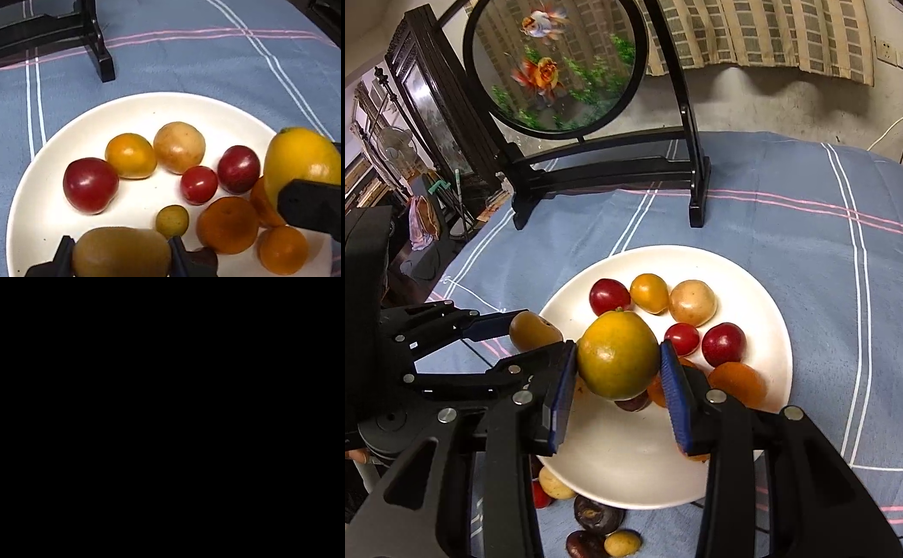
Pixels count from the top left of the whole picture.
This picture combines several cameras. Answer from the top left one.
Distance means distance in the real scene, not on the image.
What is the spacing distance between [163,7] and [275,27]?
187 mm

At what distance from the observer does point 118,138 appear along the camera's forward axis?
0.214 m

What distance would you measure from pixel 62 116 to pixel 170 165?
131mm

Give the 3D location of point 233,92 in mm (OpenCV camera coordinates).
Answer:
(75, -55, 316)

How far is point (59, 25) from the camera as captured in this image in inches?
12.01

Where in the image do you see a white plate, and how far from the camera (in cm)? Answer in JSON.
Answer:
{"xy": [39, 201], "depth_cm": 19.0}

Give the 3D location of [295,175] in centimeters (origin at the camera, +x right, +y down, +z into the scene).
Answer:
(4.8, 1.2, 9.6)

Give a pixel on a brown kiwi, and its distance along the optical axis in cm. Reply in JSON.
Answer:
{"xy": [120, 262], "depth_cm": 9.1}

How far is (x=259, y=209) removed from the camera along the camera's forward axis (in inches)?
7.96

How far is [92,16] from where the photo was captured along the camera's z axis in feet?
0.991

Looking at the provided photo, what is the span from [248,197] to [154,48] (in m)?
0.225

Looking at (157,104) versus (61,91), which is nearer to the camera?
(157,104)

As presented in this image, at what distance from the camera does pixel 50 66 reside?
12.64 inches

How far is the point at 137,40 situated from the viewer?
356 mm

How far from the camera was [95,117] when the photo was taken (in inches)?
9.29

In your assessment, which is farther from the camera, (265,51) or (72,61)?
(265,51)

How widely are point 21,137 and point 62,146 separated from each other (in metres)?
0.068

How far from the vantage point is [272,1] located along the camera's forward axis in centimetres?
50.2
